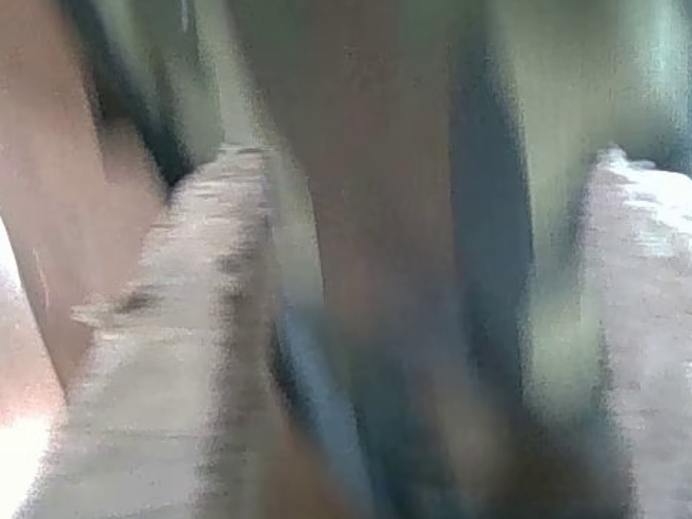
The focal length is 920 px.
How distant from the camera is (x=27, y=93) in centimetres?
59.2

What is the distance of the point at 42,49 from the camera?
0.56 metres

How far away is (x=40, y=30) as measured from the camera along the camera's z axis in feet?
1.82

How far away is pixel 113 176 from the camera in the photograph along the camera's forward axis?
57.9 centimetres

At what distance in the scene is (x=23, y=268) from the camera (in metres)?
0.69

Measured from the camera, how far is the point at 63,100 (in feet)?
1.88

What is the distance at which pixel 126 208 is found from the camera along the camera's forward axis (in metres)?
0.59
